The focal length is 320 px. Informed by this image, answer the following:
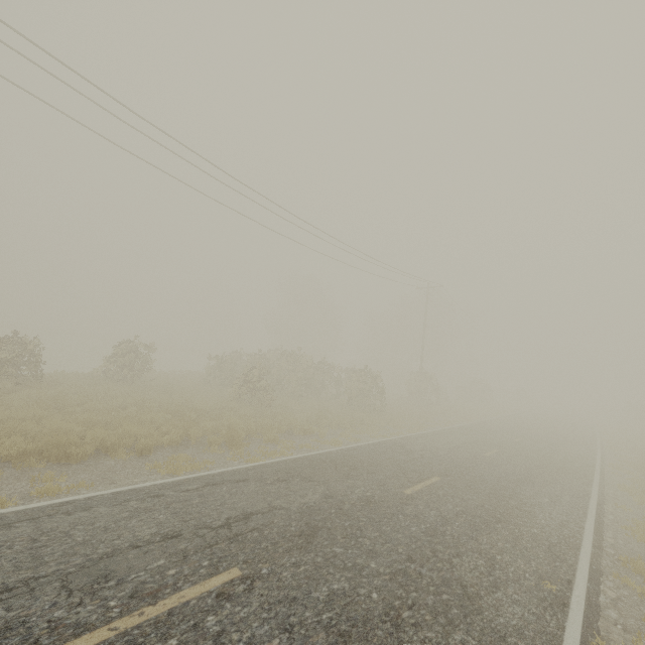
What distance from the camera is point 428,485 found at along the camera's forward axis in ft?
30.6

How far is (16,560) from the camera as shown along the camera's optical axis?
169 inches

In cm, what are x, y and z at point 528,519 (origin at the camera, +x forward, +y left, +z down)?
(813, -520, 497)

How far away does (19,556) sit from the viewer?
14.4 ft

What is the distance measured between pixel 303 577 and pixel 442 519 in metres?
4.02

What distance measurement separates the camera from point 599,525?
8.76 m

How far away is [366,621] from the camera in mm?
4152

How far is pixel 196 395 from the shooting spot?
17.3 m

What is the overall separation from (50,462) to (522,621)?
33.1 feet

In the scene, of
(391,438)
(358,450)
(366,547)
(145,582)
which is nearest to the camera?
(145,582)

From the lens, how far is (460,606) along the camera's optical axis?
4.72 metres

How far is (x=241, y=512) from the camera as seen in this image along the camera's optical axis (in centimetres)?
632

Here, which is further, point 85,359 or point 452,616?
point 85,359

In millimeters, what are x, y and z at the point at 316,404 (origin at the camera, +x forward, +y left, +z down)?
(20719, 356, 5277)

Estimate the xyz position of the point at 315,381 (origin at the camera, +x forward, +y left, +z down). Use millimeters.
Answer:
(23609, 480, 4316)

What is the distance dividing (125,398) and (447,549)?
14139 mm

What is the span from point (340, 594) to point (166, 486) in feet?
14.8

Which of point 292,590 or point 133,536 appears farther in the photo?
point 133,536

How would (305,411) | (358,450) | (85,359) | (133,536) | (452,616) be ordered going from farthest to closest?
(85,359), (305,411), (358,450), (133,536), (452,616)

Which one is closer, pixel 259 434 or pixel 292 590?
pixel 292 590
